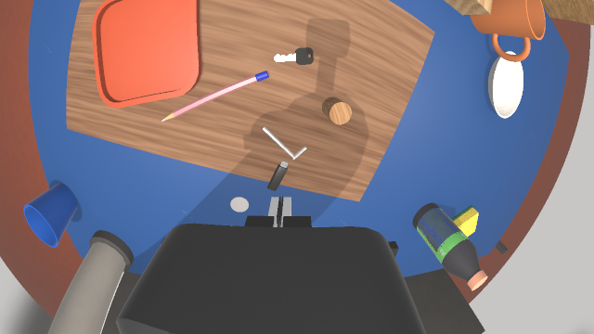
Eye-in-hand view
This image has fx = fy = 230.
Input: how much sideways and how much vertical for the gripper to target the tray at (146,50)
Use millimetres. Answer in a sentence.
Output: To line the gripper up with the tray at (146,50), it should move 149 mm to the left and 119 mm up.
Input: what's the in-plane offset to the spot at pixel (75,129) from the tool tip's line
Use millimetres. Answer in a sentence.
Output: In the plane at right angles to the fingers, the tool must move to align with the spot at pixel (75,129) by 288 mm to the left and 46 mm up.
Input: Up or down from the gripper's aim in the wrist cam: how far to the bottle at (449,244) (millimetres)? Answer in a sentence.
Output: In the tool frame, the up-or-down offset from the tool line to the bottle at (449,244) is 133 mm down.
Input: Relative to the TCP, is the cylinder at (337,110) off to the right?
Output: yep
Input: is the coin at (239,204) left of the jaws
Output: yep
